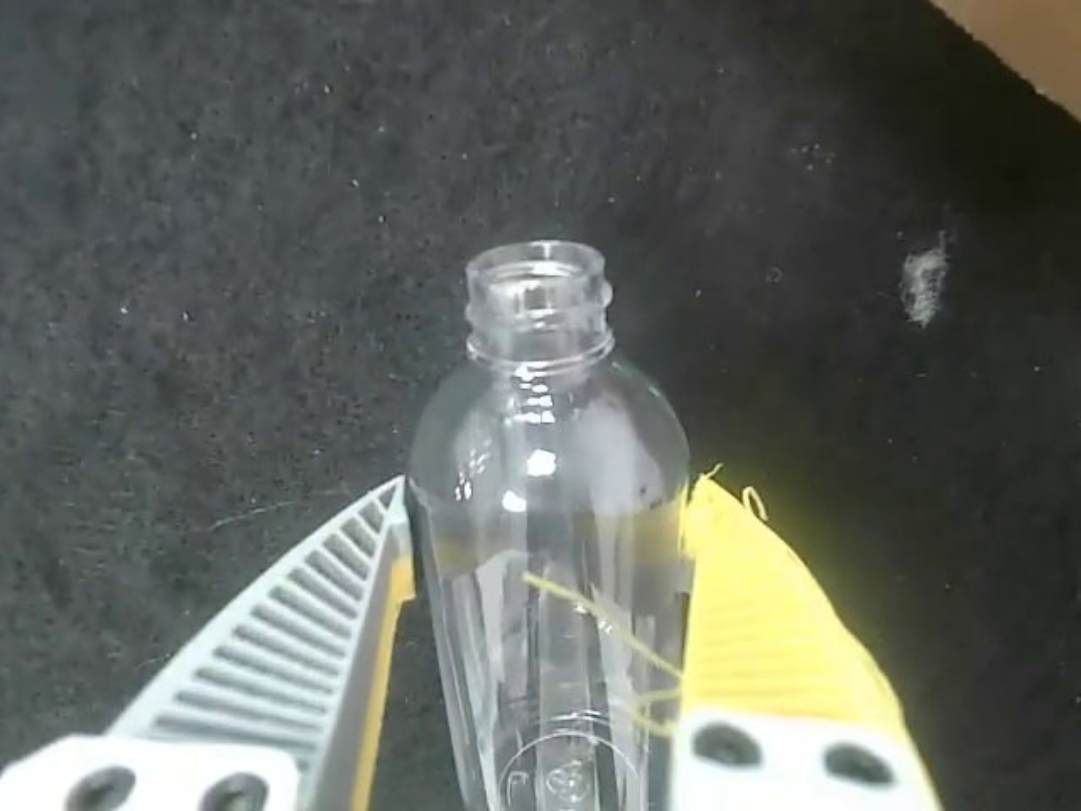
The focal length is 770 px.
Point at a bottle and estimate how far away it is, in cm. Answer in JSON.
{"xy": [549, 465], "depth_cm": 11.2}
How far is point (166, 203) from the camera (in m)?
0.14
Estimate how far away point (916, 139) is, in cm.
13.6
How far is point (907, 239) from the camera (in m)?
0.14
